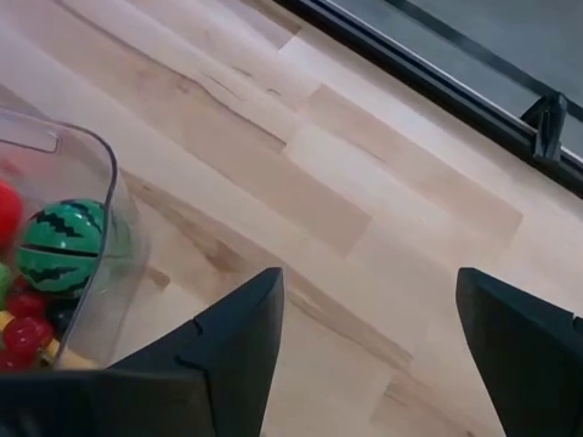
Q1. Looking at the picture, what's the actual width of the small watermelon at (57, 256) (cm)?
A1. 4.4 cm

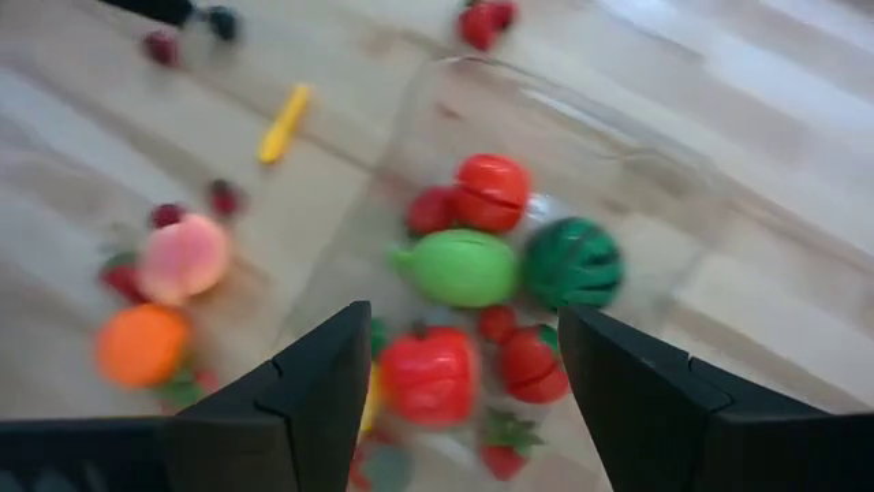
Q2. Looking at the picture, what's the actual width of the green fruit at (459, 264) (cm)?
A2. 4.5 cm

